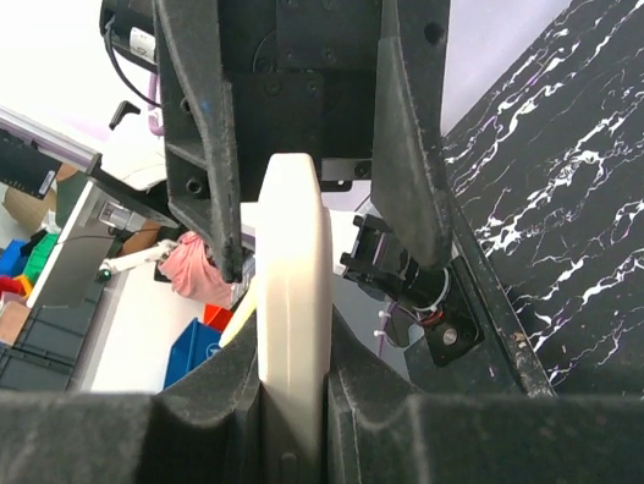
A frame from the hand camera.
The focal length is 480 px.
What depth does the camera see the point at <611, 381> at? around 396 millimeters
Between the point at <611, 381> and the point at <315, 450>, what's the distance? around 400 millimeters
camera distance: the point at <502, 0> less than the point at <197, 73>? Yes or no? no
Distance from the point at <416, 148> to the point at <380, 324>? around 565 millimeters
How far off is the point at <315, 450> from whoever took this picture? around 83 millimeters
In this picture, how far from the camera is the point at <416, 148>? around 141 millimeters
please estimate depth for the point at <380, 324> around 684 millimeters
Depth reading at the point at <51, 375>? around 2157 millimeters
